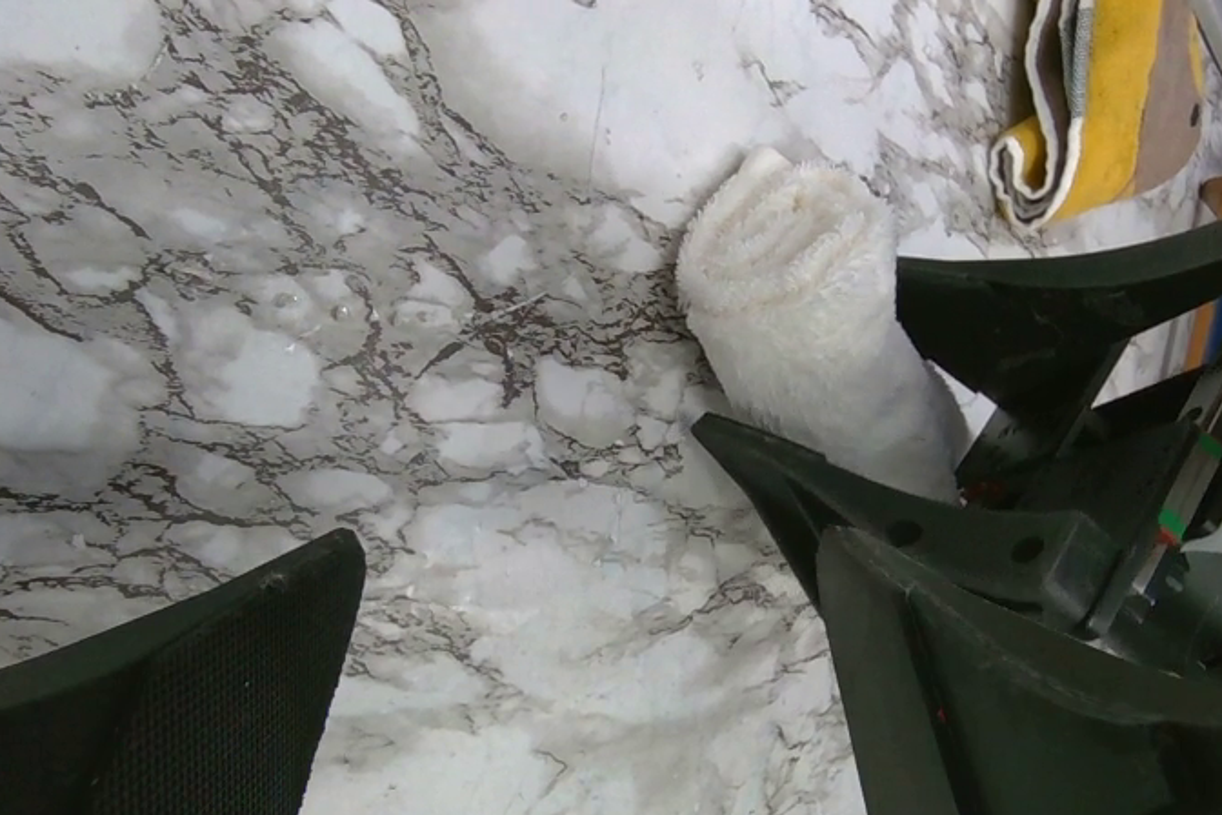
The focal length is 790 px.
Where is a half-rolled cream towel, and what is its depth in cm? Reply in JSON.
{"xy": [788, 259], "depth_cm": 22.1}
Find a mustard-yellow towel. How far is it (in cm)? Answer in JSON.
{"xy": [1104, 140], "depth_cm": 36.4}
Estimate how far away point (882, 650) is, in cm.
11.4
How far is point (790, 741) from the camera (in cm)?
34.3
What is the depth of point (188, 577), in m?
0.167
